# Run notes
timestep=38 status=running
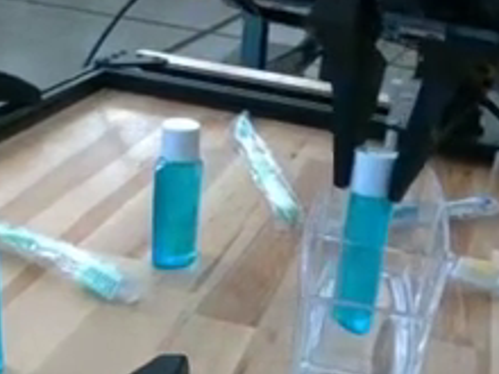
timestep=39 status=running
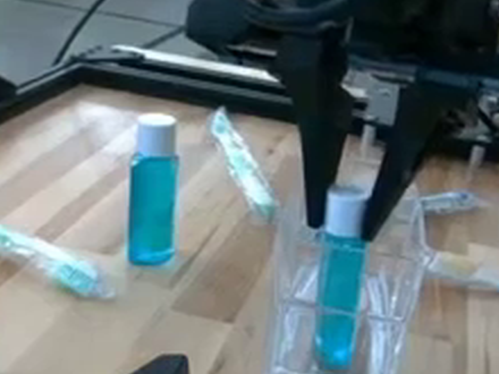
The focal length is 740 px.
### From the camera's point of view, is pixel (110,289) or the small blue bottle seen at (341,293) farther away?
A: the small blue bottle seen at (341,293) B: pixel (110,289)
B

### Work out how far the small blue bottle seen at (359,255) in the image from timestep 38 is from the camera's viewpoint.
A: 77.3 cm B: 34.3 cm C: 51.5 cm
B

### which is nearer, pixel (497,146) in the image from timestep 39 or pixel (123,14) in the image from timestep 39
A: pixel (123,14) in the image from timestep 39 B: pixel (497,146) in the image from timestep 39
B

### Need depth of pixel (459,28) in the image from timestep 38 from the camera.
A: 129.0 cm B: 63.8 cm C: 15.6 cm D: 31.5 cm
D

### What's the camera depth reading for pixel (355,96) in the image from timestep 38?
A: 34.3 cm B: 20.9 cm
A

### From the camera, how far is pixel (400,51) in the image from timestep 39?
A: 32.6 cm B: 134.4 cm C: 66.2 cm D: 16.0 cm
A

